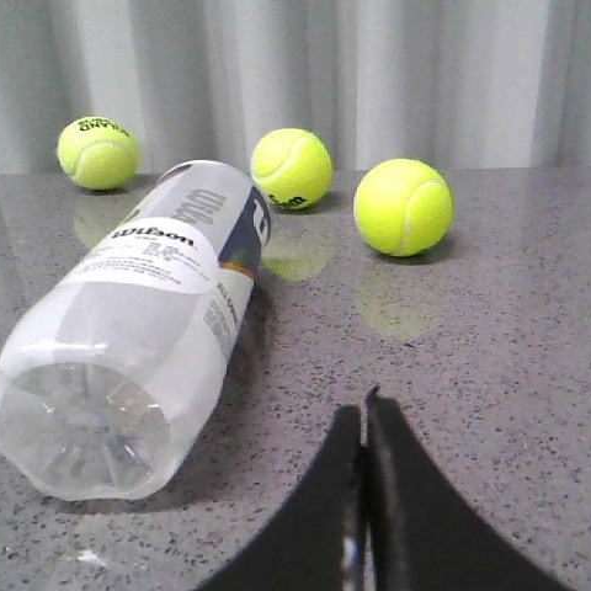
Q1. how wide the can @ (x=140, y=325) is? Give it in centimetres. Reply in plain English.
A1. Measured across, the can @ (x=140, y=325) comes to 7 centimetres.

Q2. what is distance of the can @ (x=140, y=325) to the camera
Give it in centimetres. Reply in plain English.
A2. The can @ (x=140, y=325) lies at roughly 21 centimetres from the camera.

